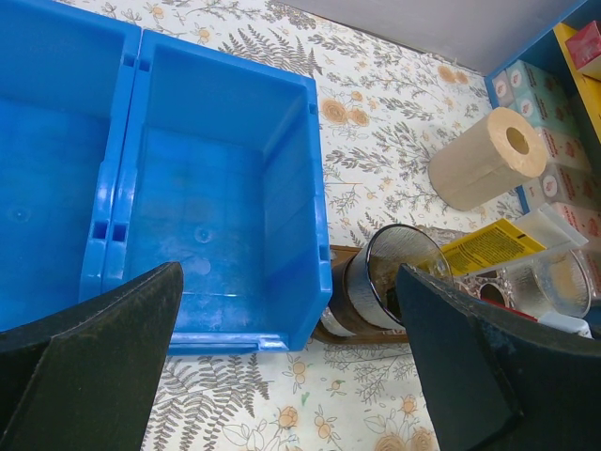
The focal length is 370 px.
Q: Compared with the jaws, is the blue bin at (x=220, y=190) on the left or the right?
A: The side of the gripper that the blue bin at (x=220, y=190) is on is the left.
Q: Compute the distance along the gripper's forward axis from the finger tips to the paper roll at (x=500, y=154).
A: Measured along the approach axis, the fingertips are short of the paper roll at (x=500, y=154) by 269 mm.
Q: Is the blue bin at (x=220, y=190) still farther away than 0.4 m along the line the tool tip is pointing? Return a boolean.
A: False
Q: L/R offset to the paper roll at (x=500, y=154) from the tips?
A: The sideways correction needed to align the end effector with the paper roll at (x=500, y=154) is 248 mm right.
